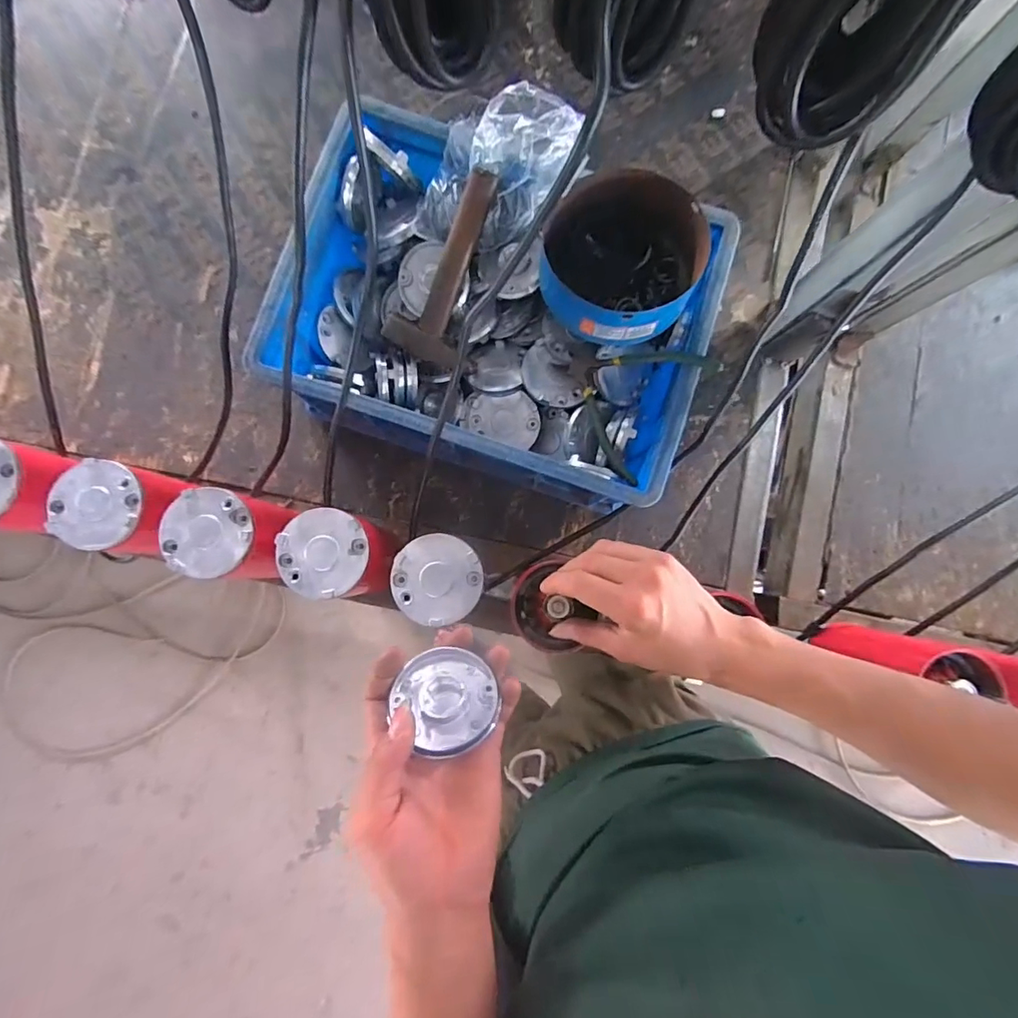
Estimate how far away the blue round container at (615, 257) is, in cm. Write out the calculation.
Edge pixels: (625, 170), (625, 346)
Physical span ≈ 16.3 cm
Span in pixels = 346 - 170 = 176 px
Focal length ≈ 490 px
Distance = focal length · physical span / span in pixels = 490 · 16.3 / 176 = 45.4 cm
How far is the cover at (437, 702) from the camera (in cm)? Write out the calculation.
Edge pixels: (387, 702), (501, 702)
Physical span ≈ 7.8 cm
Span in pixels = 501 - 387 = 114 px
Distance = focal length · physical span / span in pixels = 490 · 7.8 / 114 = 33.5 cm
